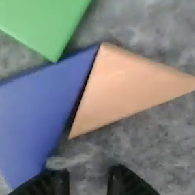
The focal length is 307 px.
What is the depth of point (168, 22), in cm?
10.7
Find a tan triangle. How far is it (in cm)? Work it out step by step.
Position in the image: (129, 87)
Opposite edges: (110, 43), (137, 112)
Size in the image = sqrt((137 - 110)^2 + (112 - 43)^2) = 74 px
Physical size ≈ 2.6 cm
Distance = focal length * physical size / size in the image = 307 * 2.6 / 74 = 10.8 cm
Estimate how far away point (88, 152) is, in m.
0.13
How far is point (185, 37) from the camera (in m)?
0.11
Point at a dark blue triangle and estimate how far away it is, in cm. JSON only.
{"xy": [34, 114], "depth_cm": 11.2}
